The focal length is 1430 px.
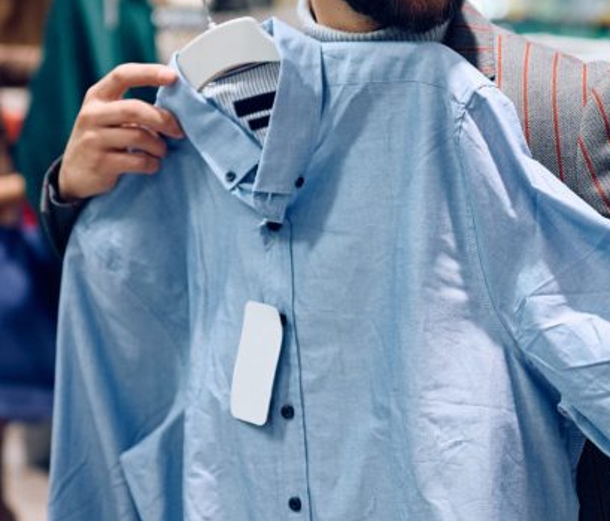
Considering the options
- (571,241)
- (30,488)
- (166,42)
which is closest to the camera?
(571,241)

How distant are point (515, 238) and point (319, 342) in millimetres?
208

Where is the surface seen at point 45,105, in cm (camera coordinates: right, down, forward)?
(-56, -34, 315)

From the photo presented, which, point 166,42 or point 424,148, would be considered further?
point 166,42

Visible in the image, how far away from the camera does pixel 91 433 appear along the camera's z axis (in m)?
1.52

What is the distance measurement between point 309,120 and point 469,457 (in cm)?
32

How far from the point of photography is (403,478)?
1264 mm

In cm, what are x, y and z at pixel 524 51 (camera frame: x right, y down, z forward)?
(20, -19, 128)

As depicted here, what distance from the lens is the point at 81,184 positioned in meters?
1.43

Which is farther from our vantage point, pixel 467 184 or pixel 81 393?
pixel 81 393

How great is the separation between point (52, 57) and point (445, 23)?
2.03 m

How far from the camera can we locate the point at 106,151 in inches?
54.8

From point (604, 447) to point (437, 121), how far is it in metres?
0.31

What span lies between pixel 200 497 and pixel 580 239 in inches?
18.0

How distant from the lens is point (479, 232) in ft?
3.95

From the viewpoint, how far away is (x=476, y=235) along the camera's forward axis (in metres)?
1.21

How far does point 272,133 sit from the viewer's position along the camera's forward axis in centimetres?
125

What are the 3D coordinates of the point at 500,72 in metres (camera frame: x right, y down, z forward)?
(0.17, -0.17, 1.26)

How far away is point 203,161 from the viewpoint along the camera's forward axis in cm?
140

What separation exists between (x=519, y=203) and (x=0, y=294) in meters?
2.13

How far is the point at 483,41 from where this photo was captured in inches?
50.3

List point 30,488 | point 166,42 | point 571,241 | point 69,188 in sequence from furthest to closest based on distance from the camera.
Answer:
point 30,488 → point 166,42 → point 69,188 → point 571,241
